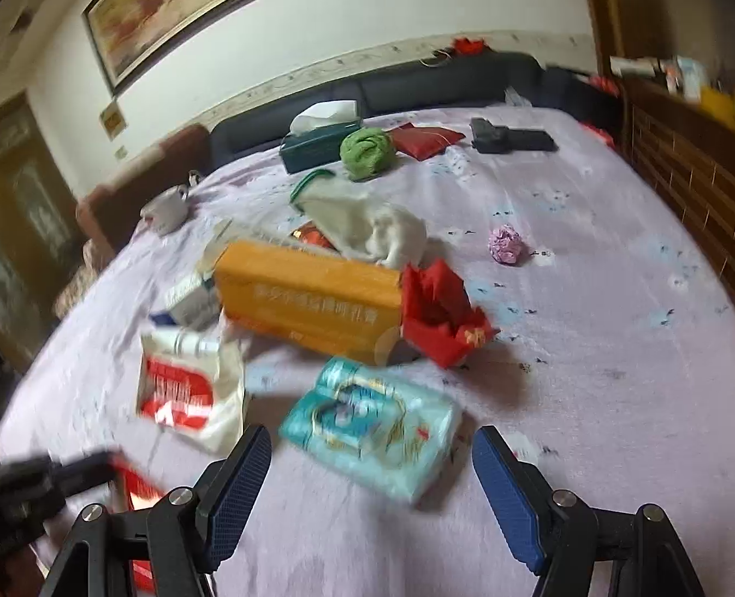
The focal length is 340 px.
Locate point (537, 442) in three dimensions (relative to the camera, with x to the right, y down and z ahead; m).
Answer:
(0.080, 0.065, 0.132)

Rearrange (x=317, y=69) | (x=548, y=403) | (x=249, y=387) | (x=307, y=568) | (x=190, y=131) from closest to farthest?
(x=307, y=568)
(x=548, y=403)
(x=249, y=387)
(x=317, y=69)
(x=190, y=131)

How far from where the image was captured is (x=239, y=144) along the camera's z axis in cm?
164.4

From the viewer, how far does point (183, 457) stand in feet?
0.57

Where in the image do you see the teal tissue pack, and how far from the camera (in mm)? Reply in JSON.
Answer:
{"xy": [371, 428], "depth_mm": 140}

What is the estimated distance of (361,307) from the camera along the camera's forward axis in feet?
0.56

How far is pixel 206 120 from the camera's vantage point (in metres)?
1.80

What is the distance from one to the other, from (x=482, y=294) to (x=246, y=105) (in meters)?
2.07

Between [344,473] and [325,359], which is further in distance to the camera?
[325,359]

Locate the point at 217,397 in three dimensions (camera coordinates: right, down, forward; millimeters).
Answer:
(-88, 55, 174)

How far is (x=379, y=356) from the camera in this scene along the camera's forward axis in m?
0.19

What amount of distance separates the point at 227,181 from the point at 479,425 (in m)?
0.64

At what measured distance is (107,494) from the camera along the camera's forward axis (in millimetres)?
157

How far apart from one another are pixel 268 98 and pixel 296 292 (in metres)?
1.98

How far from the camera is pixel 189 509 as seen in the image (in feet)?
0.20

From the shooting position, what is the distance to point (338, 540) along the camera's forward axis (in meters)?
0.12

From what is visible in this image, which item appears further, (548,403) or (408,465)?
(548,403)

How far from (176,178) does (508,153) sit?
6.103ft
